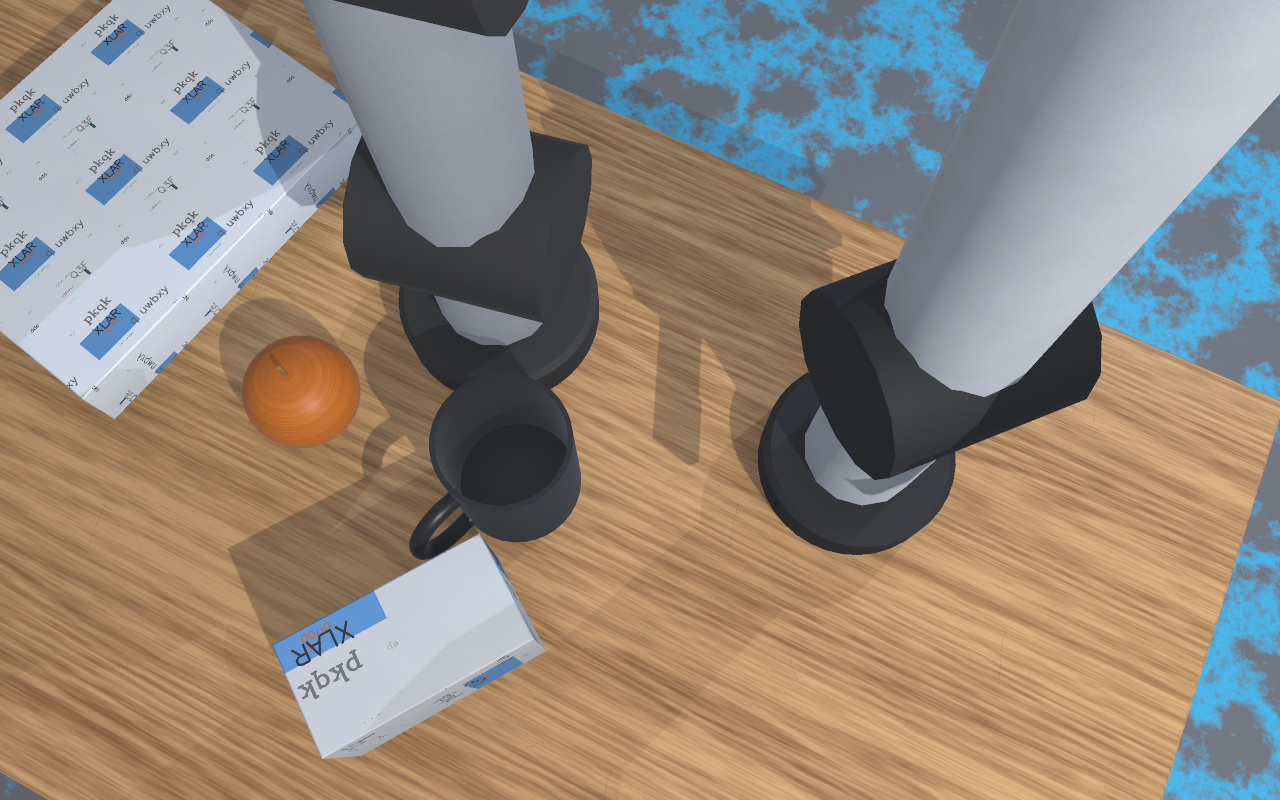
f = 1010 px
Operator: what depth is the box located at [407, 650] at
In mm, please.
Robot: About 511 mm.
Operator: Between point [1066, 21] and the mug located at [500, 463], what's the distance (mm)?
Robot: About 447 mm.
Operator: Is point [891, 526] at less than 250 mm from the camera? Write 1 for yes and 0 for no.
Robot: 0
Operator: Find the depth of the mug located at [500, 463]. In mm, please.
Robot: About 619 mm.
